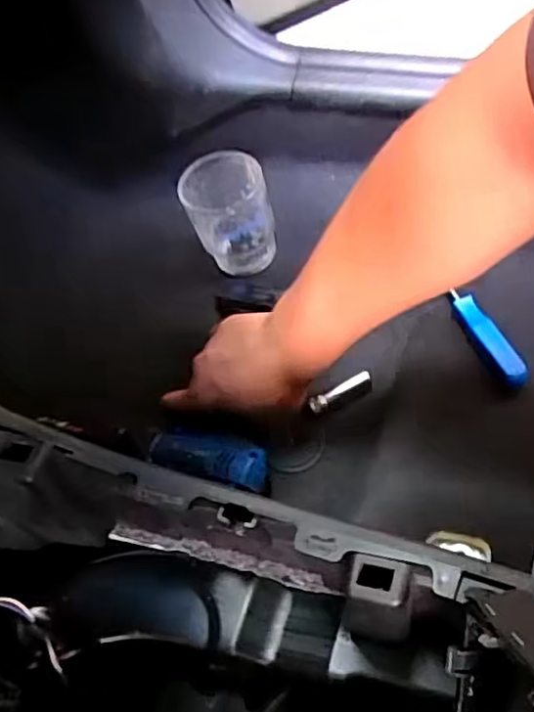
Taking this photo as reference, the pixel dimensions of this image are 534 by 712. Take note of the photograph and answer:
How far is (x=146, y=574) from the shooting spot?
38.7 centimetres

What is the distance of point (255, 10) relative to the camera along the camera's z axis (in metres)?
1.009

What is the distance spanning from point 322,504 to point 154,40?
532 mm

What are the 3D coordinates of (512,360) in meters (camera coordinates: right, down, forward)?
(0.210, 0.005, 0.526)

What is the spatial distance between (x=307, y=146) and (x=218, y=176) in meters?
0.146

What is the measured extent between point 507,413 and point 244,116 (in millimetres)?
499

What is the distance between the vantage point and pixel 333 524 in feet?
0.963

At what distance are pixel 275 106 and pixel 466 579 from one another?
0.683m

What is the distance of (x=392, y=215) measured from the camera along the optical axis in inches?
15.43

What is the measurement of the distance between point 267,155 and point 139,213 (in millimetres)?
179

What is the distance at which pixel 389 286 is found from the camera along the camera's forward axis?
42.0 centimetres

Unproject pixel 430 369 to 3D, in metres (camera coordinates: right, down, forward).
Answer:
(0.144, 0.013, 0.546)

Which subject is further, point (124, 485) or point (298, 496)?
point (298, 496)

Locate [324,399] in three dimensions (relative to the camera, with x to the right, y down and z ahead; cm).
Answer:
(5.7, 4.3, 60.7)

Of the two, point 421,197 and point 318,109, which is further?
point 318,109

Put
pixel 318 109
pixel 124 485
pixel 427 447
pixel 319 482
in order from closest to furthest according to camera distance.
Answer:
pixel 124 485, pixel 427 447, pixel 319 482, pixel 318 109

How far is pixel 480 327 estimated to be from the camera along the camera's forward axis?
547mm

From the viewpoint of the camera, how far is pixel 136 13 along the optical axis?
718 mm

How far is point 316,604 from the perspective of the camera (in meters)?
0.355

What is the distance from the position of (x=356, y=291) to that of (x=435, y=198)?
86mm

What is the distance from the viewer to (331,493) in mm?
565

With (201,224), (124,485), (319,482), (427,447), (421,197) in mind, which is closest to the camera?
(124,485)
